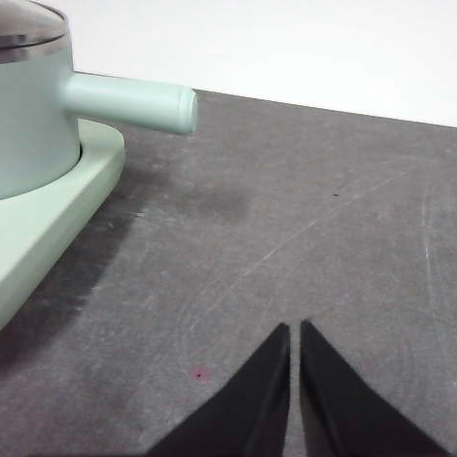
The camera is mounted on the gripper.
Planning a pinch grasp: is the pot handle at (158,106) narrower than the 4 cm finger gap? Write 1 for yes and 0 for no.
1
